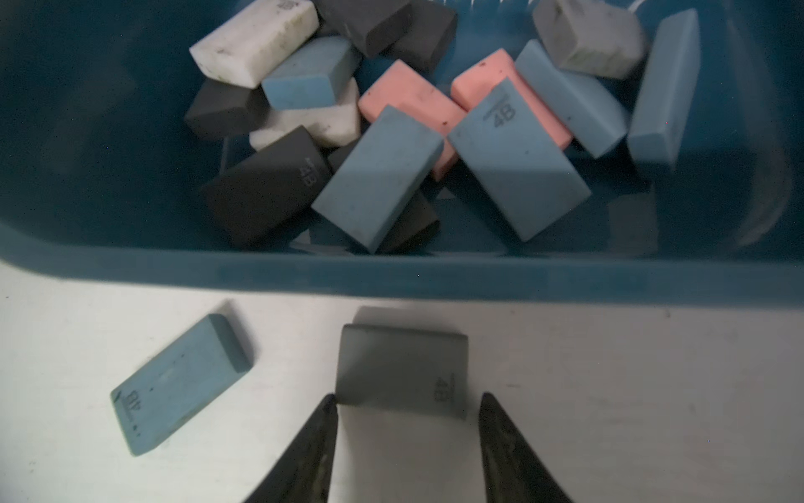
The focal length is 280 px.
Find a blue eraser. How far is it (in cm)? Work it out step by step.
Pixel: (520, 166)
Edge pixels: (476, 106), (558, 218)
Span in the image = √((558 − 476)² + (218 − 106)²) = 139 px
Physical span ≈ 4.2 cm
Depth = focal length × physical span / span in the image = 280 × 4.2 / 139 = 8.5 cm
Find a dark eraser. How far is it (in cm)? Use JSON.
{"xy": [227, 110], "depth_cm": 9.9}
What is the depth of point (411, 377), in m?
0.092
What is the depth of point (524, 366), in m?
0.098
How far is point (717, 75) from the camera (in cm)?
10.6
